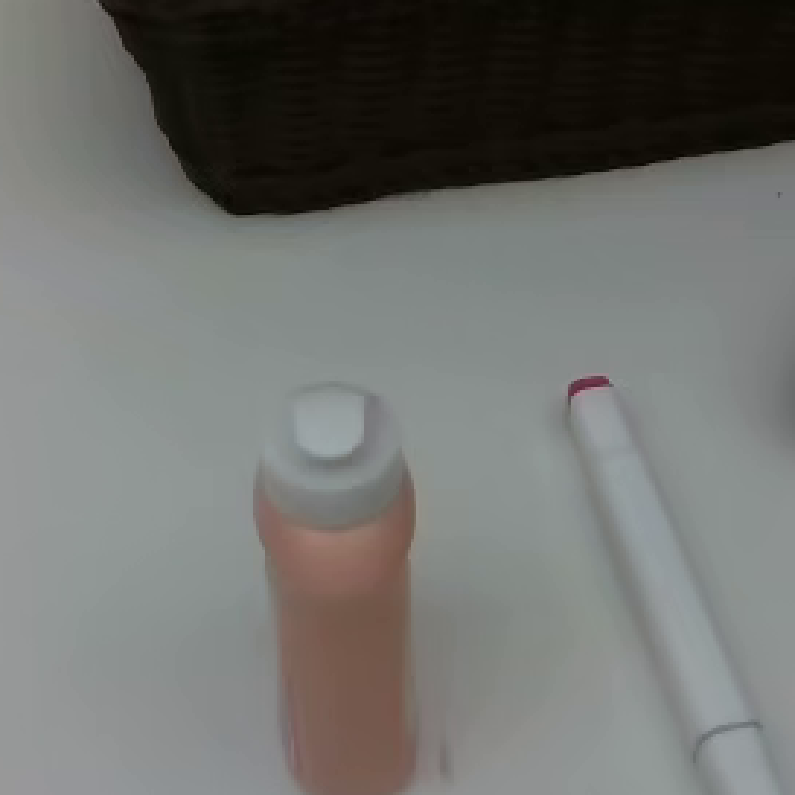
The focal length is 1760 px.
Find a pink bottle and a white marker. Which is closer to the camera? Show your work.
Pink bottle: at (333, 505), depth ≈ 34.9 cm
White marker: at (709, 703), depth ≈ 43.0 cm
Comparison: 34.9 < 43.0
Answer: pink bottle
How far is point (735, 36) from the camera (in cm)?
52.6
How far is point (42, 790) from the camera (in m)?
0.436
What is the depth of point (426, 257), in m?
0.544
